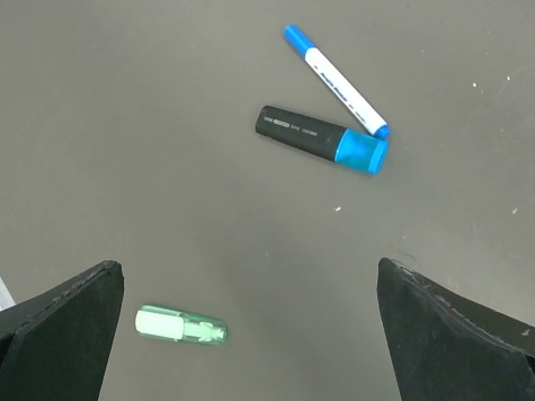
The cyan cap near (x=359, y=151) measures 33 millimetres across.
The vector from the cyan cap near (x=359, y=151) to the white-blue pen near (x=349, y=96) has a length of 47 millimetres.
The cyan cap near (x=359, y=151) has a depth from the camera of 321 millimetres.
The z-distance from the camera to the white-blue pen is 337 millimetres.
